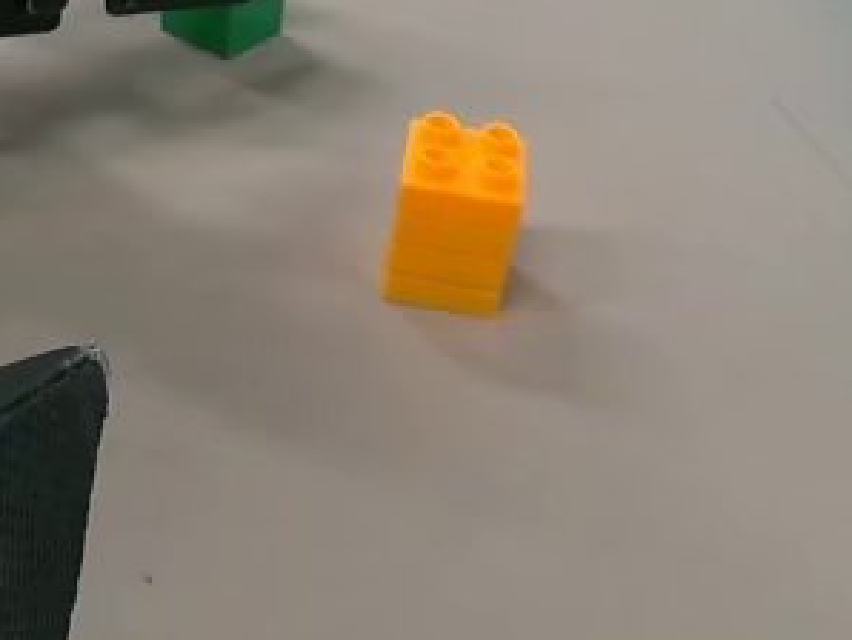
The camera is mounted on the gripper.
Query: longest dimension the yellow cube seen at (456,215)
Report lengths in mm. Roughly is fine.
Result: 48 mm
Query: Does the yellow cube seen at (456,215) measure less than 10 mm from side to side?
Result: no
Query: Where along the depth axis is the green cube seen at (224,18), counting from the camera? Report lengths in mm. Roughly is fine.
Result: 367 mm
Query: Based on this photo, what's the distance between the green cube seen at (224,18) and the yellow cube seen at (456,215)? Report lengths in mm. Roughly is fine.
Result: 133 mm
